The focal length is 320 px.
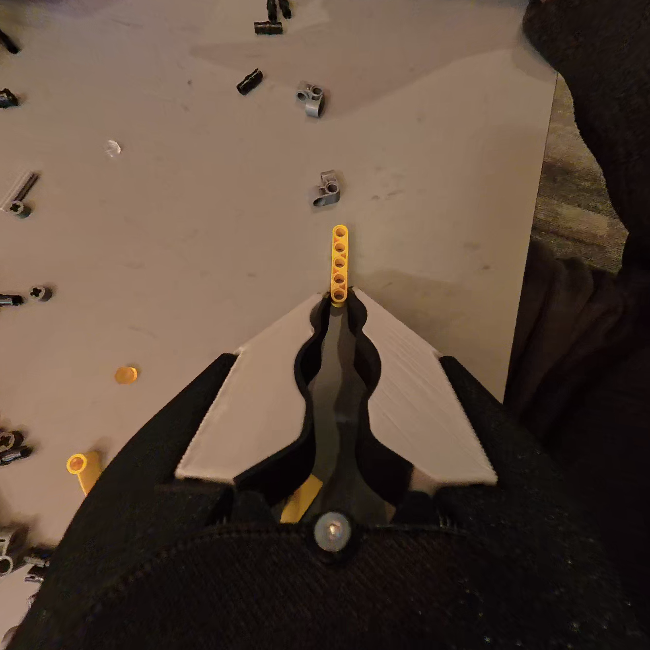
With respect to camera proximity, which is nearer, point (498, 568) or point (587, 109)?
point (498, 568)

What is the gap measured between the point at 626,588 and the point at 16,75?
403 mm

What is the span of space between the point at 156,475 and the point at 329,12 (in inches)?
10.23

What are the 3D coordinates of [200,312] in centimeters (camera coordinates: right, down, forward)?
(-5.8, -0.6, 15.3)

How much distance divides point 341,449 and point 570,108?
4.930 feet

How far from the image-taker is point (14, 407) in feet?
0.466

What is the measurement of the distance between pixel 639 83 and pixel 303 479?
268 millimetres

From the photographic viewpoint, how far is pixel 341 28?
0.195m

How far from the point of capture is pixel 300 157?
6.84 inches

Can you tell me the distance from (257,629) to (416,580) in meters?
0.022

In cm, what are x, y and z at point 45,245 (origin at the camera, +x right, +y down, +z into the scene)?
(-13.3, -3.8, 16.0)

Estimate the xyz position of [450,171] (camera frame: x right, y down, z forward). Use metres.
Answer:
(0.069, -0.083, 0.173)

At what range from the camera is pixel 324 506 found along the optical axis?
0.439 feet

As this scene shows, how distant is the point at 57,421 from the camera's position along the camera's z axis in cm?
14.1

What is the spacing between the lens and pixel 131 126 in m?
0.176

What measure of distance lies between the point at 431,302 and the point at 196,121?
15.8 cm

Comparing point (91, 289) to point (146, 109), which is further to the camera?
point (146, 109)

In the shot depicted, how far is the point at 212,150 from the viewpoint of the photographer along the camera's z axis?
174 millimetres

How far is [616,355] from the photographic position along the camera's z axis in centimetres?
22.3

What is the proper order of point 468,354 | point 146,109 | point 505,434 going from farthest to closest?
1. point 146,109
2. point 468,354
3. point 505,434

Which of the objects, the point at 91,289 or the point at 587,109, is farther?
the point at 587,109

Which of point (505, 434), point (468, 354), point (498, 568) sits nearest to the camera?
point (498, 568)

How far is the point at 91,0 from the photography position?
195mm
